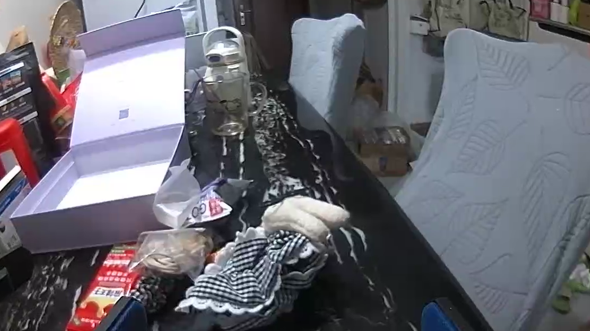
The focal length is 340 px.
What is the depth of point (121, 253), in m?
0.330
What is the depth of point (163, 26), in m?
0.563
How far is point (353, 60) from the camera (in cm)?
68.2
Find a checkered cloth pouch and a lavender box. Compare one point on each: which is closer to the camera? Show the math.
Checkered cloth pouch: at (256, 277), depth ≈ 24.3 cm
Lavender box: at (141, 75), depth ≈ 55.1 cm
Compare the depths: 24.3 < 55.1
Answer: checkered cloth pouch
